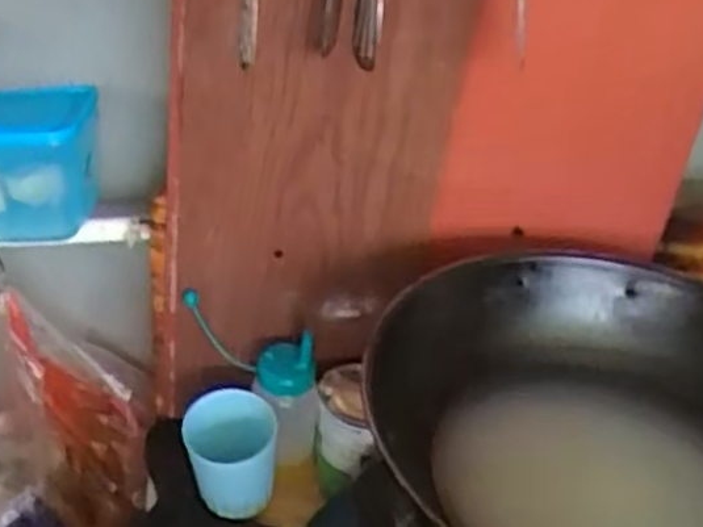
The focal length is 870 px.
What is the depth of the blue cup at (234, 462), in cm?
71.5
